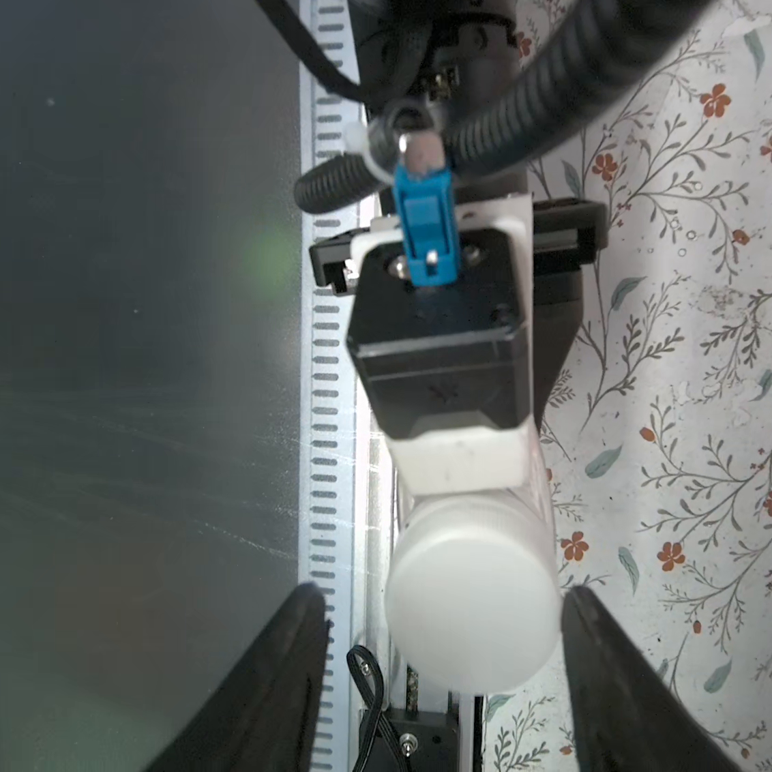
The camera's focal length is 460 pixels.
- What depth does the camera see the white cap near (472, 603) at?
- It's about 0.097 m away.
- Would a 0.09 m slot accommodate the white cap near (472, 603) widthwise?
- Yes
